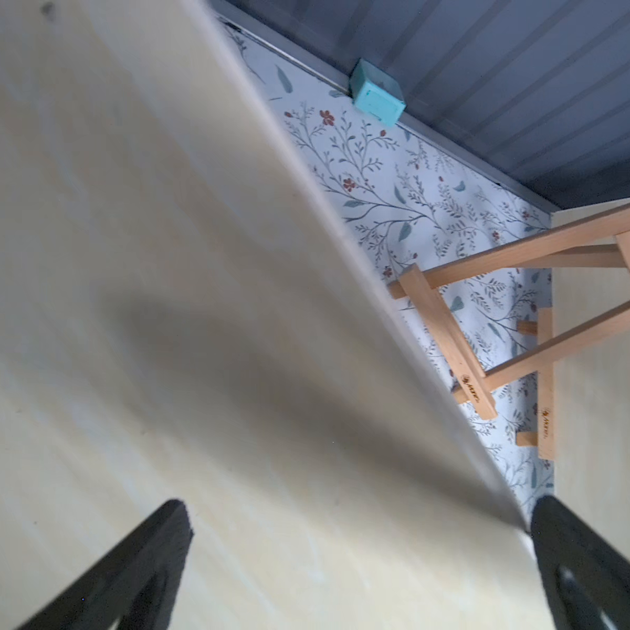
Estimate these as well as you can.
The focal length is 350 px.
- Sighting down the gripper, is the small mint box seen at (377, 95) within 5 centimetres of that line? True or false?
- False
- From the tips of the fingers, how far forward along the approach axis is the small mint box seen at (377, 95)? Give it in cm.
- 42.2 centimetres from the fingertips.
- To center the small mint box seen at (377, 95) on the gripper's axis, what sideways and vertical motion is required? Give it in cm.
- Shift 2.4 centimetres right and 11.6 centimetres up.
